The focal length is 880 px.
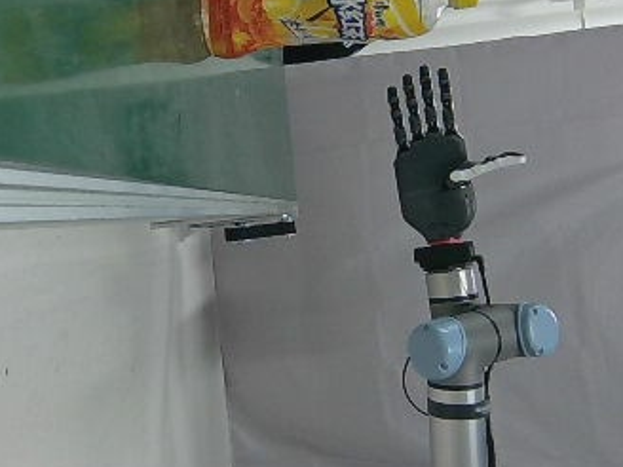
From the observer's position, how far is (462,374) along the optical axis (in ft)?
3.873

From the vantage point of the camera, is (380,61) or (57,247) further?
(380,61)

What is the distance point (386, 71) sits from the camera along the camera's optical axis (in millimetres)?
1658

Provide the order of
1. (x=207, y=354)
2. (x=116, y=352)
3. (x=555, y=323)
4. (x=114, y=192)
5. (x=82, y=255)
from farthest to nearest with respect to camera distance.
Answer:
(x=207, y=354)
(x=555, y=323)
(x=116, y=352)
(x=82, y=255)
(x=114, y=192)

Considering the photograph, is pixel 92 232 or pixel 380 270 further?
pixel 380 270

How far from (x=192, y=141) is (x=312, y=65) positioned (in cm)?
108.8

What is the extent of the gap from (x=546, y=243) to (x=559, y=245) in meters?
0.023

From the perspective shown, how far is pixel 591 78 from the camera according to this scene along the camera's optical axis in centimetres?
162.8

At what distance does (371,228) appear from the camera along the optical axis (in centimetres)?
165.8

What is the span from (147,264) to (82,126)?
870 millimetres

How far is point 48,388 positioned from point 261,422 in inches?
36.17

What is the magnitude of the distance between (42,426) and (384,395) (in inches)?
37.87

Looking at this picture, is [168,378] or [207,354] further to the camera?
[207,354]

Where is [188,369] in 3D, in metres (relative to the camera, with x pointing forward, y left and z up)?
(1.415, 0.197, -0.218)

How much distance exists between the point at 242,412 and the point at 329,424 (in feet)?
0.552

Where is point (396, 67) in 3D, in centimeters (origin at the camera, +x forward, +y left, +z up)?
(165.5, -15.9, 31.4)

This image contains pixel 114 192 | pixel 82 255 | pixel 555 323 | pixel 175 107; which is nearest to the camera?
pixel 114 192

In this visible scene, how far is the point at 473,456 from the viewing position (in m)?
1.189

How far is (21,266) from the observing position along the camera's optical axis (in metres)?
0.784

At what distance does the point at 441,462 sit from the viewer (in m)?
1.203

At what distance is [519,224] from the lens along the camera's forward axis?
165.4 cm

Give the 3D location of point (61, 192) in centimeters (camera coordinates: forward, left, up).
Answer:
(33.1, 9.6, 1.6)

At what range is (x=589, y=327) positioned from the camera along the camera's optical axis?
64.94 inches
